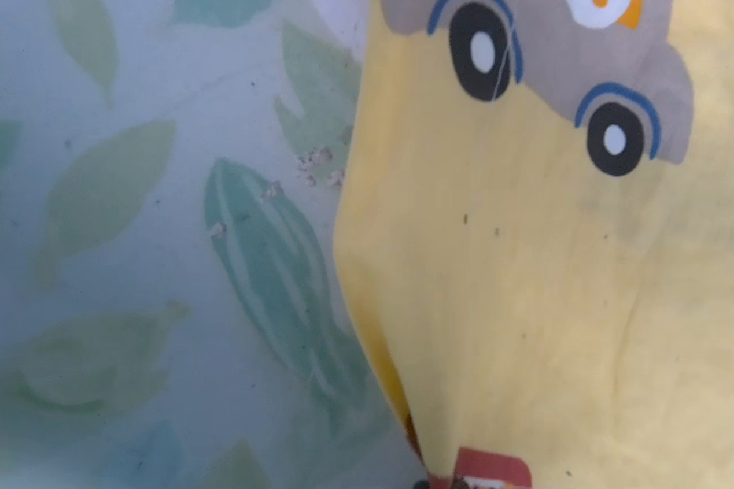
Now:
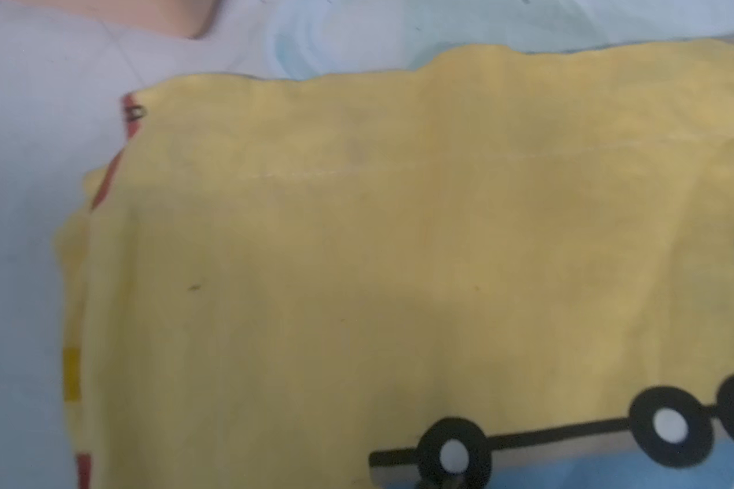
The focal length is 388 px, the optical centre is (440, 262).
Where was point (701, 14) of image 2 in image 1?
out of view
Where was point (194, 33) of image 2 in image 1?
out of view
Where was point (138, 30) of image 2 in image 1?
out of view
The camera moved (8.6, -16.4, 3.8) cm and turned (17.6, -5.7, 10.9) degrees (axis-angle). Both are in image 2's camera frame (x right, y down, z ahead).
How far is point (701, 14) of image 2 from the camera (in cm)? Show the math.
Same point in image 1: out of view, so can't triangulate
Estimated depth: about 13.4 cm
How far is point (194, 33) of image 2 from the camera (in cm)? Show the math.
Same point in image 1: out of view, so can't triangulate
Estimated depth: about 11.2 cm
